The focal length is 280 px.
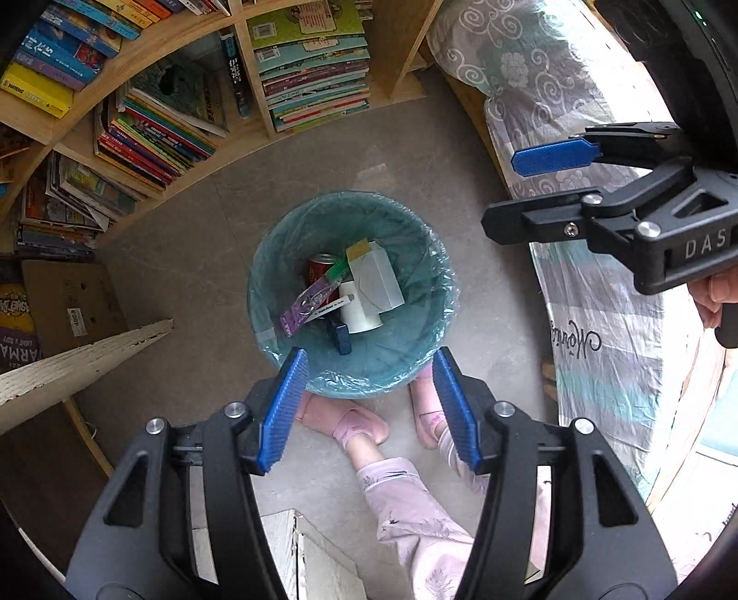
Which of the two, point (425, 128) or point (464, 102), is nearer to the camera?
point (464, 102)

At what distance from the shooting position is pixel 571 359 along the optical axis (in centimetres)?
50.0

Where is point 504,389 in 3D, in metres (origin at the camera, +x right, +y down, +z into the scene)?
(0.355, 0.267, 0.662)

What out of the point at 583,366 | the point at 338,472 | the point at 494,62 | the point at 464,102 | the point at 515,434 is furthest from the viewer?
the point at 338,472

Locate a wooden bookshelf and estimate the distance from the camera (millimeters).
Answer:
[247, 68], 283 millimeters

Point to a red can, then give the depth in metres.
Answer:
(321, 268), 0.492 metres

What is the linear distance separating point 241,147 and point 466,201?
53.3cm

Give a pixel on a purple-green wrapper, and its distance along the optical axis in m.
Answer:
[314, 296], 0.436 m

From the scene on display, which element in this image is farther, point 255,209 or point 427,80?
point 427,80

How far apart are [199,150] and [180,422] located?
61.9cm

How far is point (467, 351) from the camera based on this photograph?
0.638 m

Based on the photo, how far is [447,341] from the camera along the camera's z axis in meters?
0.627

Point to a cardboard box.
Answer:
(69,300)

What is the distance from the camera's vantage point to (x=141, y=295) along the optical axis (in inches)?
19.47

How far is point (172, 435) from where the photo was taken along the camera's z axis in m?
0.061

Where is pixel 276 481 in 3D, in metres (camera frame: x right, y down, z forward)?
(-0.236, 0.478, 0.558)

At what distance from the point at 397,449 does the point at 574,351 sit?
467 millimetres

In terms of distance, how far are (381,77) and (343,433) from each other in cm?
78.5

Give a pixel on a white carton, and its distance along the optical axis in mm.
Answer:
(376, 277), 447 mm

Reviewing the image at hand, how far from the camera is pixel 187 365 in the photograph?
1.708ft

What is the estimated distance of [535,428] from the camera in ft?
0.203

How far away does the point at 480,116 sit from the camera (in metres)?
0.502

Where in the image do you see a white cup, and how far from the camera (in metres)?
[358, 314], 0.472 metres
